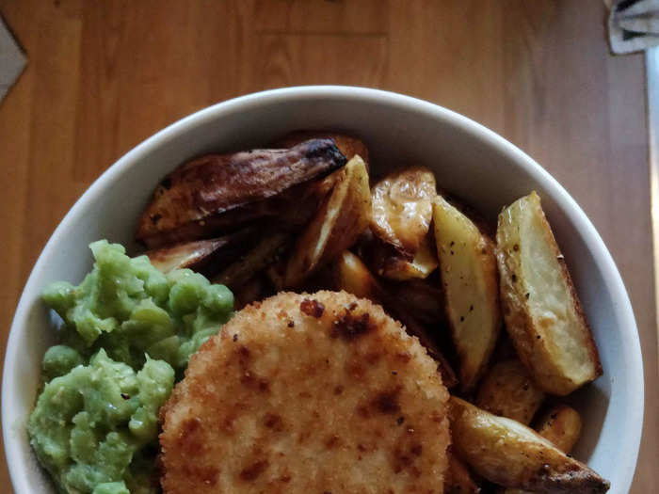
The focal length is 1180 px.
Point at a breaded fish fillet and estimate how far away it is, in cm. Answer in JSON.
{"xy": [307, 404], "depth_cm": 37.0}
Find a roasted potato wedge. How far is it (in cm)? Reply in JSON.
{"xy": [233, 190], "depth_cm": 39.5}
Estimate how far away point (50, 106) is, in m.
0.465
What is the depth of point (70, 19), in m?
0.469
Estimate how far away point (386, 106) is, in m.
0.414
